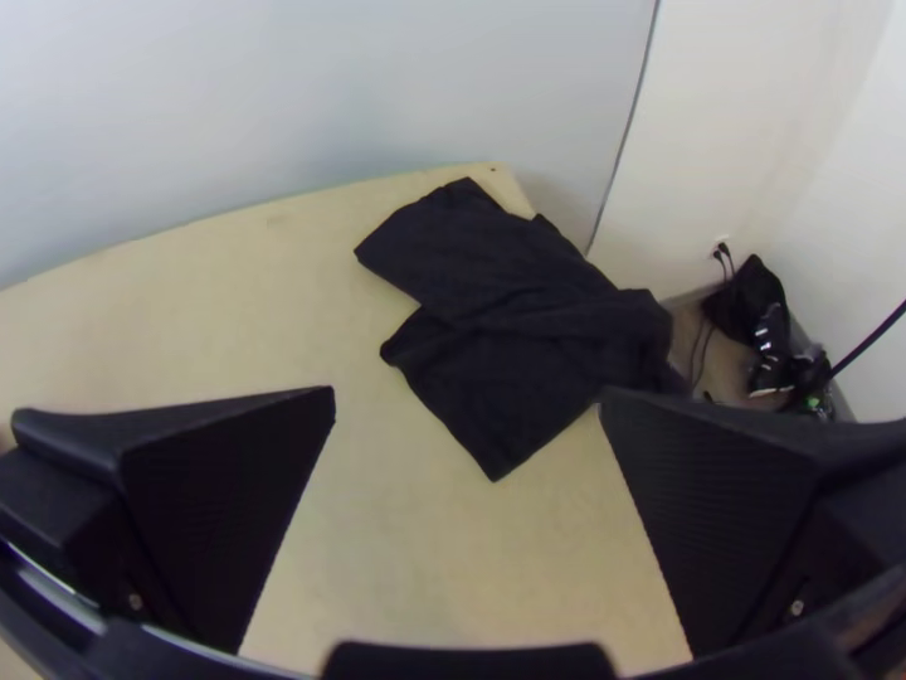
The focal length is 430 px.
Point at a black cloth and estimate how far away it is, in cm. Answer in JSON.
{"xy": [527, 334], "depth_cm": 36.9}
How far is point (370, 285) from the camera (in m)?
0.441
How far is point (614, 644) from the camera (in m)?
0.237
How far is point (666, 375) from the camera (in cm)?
34.0
